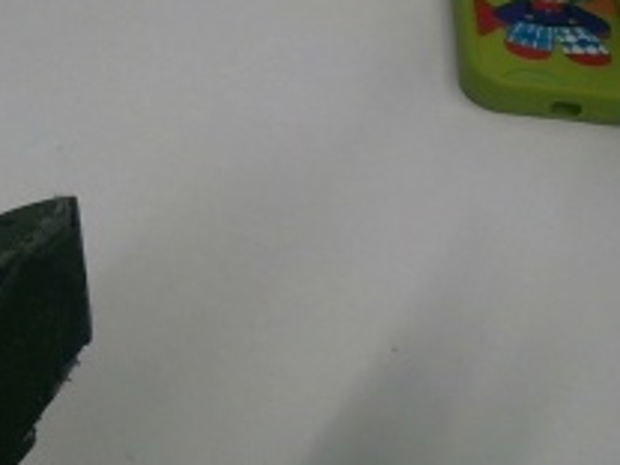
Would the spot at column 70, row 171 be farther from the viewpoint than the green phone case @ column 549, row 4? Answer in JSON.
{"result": false}
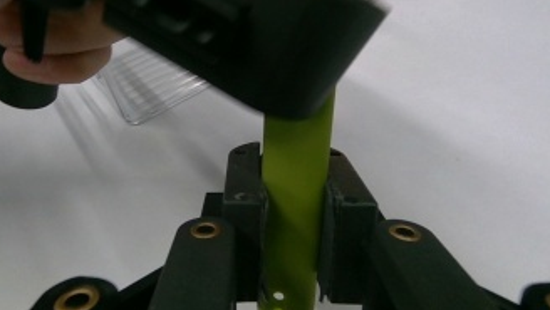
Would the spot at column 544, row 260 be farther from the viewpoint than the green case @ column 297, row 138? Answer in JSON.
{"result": true}
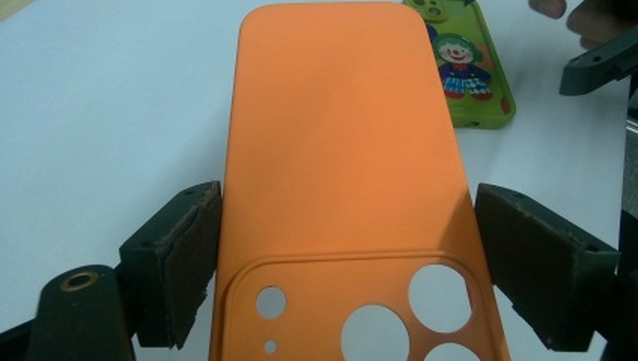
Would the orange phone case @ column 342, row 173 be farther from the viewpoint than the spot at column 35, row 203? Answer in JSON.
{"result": false}
